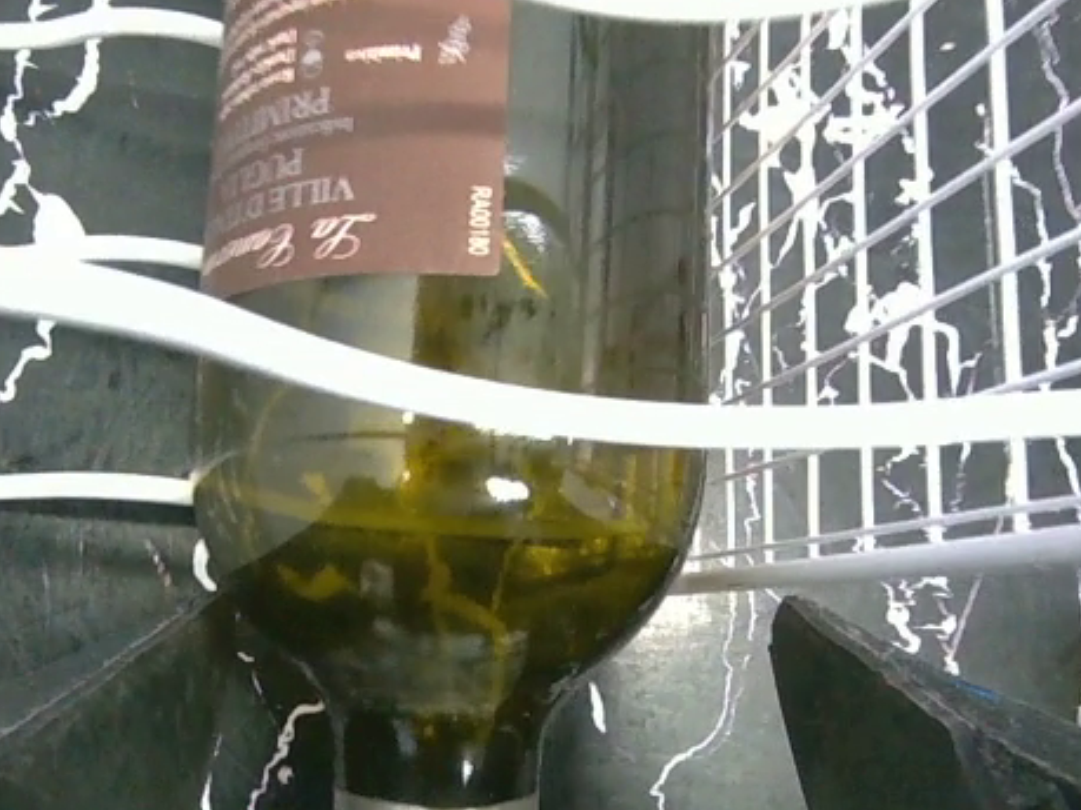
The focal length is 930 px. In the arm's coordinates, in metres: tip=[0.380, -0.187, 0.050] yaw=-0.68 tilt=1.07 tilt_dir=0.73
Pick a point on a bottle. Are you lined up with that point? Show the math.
Bottle: at (462, 170)
Going straight down, the gripper lands at: (503, 621)
Offset right in the image ≈ -0.020 m
Offset up in the image ≈ 0.048 m
Image right, in the arm's axes = (cos(yaw), sin(yaw)) = (cos(-0.68), sin(-0.68)) = (0.778, -0.629)
Image up, in the arm's axes = (-sin(yaw), cos(yaw)) = (0.629, 0.778)
Move = offset right × image right + offset up × image up = -0.020 × (0.778, -0.629) + 0.048 × (0.629, 0.778) = (0.015, 0.050) m
Target = tip + move = (0.380, -0.187) + (0.015, 0.050) = (0.395, -0.137) m
Length of the move = √(0.015² + 0.050²) = 0.052 m
Lined up (within 0.02 m)? 0.052 ≥ 0.02, so no
